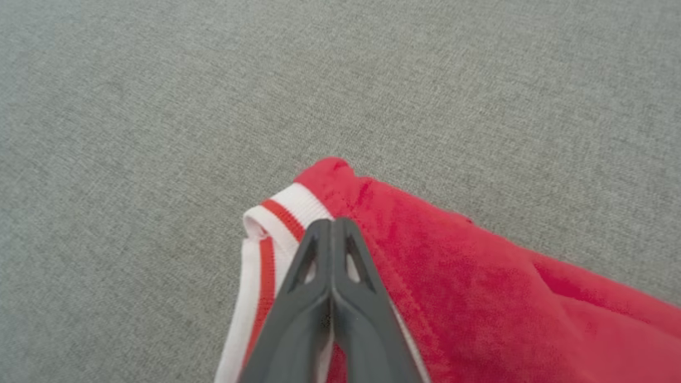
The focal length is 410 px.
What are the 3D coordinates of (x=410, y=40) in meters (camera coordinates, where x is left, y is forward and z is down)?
(-0.034, 0.202, -0.074)

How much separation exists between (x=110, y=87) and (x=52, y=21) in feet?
0.339

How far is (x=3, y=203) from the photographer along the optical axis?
0.196m

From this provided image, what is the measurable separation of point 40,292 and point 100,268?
2.9 cm

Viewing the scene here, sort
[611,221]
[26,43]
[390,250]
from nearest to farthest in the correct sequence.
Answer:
[390,250]
[611,221]
[26,43]

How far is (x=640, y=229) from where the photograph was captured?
132 mm

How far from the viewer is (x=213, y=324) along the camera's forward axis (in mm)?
143

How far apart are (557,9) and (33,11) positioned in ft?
1.107

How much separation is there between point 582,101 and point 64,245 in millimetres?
228

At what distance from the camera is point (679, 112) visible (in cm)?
15.7

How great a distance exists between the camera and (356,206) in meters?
0.118

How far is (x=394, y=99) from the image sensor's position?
0.181m

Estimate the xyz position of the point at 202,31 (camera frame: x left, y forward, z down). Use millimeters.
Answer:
(77, 232, -89)

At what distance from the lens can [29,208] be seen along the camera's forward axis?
190mm

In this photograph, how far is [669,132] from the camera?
0.499 ft

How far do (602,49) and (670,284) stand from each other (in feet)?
0.368

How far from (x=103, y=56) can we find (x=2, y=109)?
6.6 centimetres

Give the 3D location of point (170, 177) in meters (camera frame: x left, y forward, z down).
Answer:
(0.075, 0.180, -0.006)

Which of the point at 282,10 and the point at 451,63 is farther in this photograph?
the point at 282,10

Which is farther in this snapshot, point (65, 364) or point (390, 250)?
point (65, 364)

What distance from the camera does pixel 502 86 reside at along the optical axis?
0.177 metres

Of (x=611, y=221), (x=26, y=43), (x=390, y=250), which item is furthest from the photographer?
(x=26, y=43)
